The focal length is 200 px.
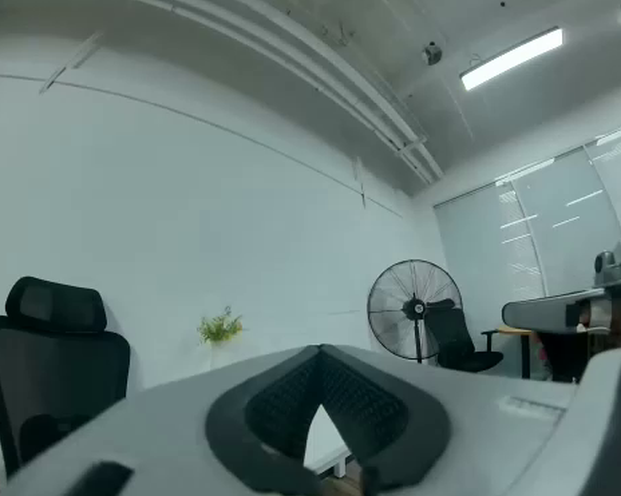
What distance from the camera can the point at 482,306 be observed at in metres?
1.92

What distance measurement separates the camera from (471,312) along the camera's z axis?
199.3cm

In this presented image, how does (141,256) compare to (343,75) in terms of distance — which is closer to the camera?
(141,256)

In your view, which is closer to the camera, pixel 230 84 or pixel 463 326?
pixel 230 84

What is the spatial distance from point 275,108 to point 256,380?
181.6cm

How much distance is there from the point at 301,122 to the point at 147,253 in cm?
154.9

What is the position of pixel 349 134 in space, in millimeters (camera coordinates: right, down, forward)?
(444, -1284, 2086)

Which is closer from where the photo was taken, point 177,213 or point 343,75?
point 177,213

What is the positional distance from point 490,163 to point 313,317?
9.336 feet

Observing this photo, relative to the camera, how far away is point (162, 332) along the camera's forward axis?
65.9 cm

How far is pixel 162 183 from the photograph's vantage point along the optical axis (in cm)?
79.8

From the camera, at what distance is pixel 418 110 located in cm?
223.8

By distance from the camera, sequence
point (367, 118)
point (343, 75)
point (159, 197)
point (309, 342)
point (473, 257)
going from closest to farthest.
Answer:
point (159, 197) < point (309, 342) < point (343, 75) < point (367, 118) < point (473, 257)

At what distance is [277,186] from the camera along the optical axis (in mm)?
1233

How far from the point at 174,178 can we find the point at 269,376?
1.07 meters

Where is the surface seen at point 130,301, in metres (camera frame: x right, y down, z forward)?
(-0.693, 0.205, 0.612)

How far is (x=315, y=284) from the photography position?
3.964 ft

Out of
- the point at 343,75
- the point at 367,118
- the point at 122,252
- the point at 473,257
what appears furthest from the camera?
the point at 473,257

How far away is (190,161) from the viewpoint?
91.1 centimetres

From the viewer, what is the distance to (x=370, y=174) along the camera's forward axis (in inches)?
81.63

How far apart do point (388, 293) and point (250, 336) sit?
1.09m

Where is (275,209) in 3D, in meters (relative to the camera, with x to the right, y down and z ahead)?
(-0.210, -0.231, 1.176)
